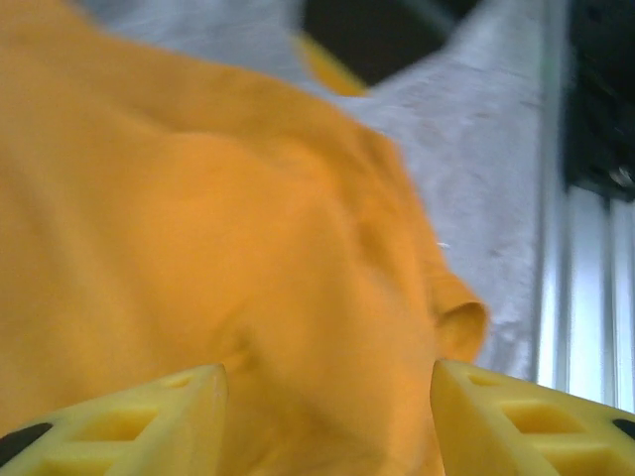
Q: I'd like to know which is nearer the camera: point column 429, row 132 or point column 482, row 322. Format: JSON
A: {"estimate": "point column 482, row 322"}
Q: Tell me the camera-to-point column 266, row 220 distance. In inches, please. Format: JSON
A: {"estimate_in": 7.2}
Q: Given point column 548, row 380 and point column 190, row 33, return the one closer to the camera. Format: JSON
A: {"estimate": "point column 548, row 380"}
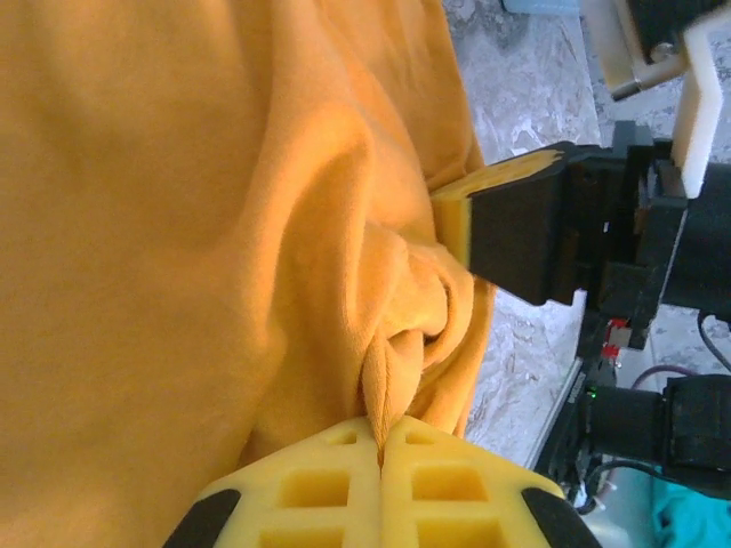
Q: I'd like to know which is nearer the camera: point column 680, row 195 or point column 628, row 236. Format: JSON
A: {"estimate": "point column 680, row 195"}
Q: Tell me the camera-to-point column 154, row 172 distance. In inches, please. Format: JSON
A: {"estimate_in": 5.2}
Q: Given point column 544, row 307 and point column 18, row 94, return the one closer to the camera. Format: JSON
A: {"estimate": "point column 18, row 94"}
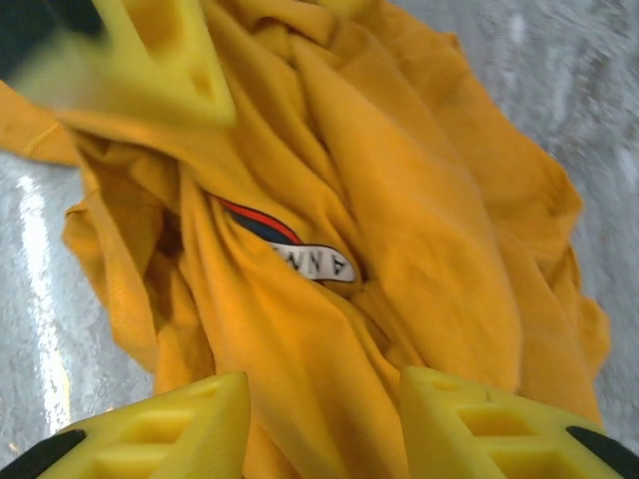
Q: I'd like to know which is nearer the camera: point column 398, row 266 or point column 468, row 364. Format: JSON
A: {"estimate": "point column 468, row 364"}
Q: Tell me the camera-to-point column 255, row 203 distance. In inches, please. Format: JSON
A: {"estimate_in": 6.7}
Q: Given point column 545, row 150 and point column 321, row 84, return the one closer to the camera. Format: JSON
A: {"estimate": "point column 321, row 84"}
